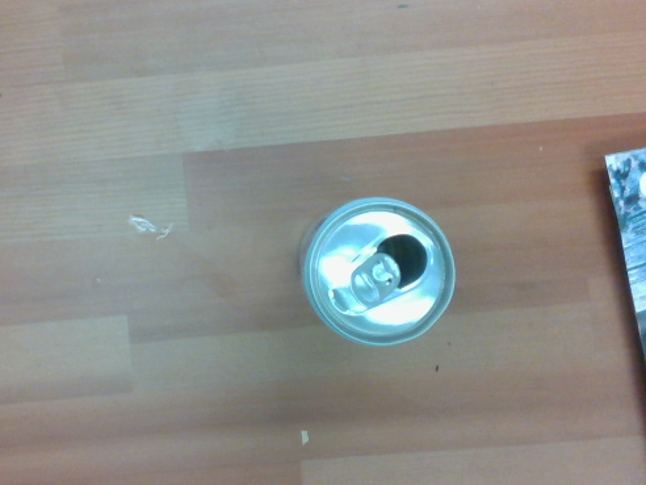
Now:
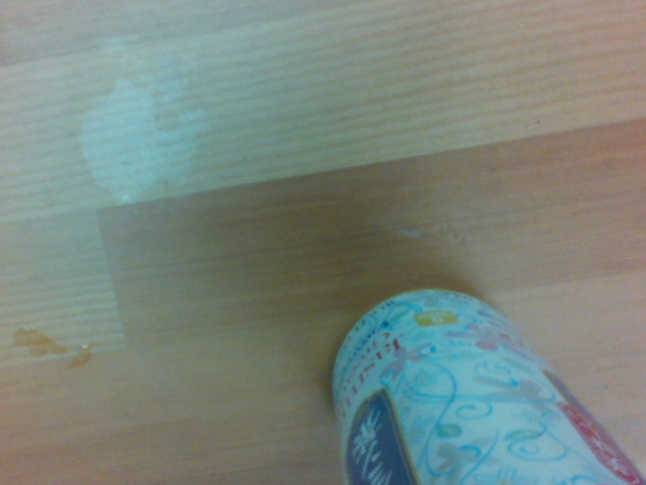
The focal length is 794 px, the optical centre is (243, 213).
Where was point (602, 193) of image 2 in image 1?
[443, 165]
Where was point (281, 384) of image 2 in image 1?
[271, 257]
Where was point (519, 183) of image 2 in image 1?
[401, 156]
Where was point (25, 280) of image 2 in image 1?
[140, 188]
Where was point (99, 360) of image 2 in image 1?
[173, 236]
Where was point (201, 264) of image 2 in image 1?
[234, 187]
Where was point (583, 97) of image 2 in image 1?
[434, 115]
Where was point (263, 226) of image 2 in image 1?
[268, 169]
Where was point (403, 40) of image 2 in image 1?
[346, 80]
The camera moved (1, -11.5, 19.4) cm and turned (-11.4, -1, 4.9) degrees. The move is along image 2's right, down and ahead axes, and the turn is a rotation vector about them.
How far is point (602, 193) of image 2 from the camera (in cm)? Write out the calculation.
Match in image 1: (443, 165)
Lens distortion: small
With the camera's turn undone = (443, 165) rotated by (11.4, 1, -4.9) degrees = (453, -17)
Shift in y = -17 − 193 = -210 px
Pixels from centre = -17 − 213 = -230 px
Depth = (focal length × move down − pixels from centre × move ahead) / shift = (794 × (-11.5) − (-230) × 19.4) / (-210) = (-9131 − (-4462)) / (-210) = -4669 / (-210) = 22.2 cm
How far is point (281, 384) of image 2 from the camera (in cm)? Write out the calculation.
Match in image 1: (271, 257)
Lens distortion: small
With the camera's turn undone = (271, 257) rotated by (11.4, 1, -4.9) degrees = (282, 95)
Shift in y = 95 − 384 = -289 px
Pixels from centre = 95 − 213 = -118 px
Depth = (focal length × move down − pixels from centre × move ahead) / shift = (794 × (-11.5) − (-118) × 19.4) / (-289) = (-9131 − (-2289.2)) / (-289) = -6841.8 / (-289) = 23.7 cm
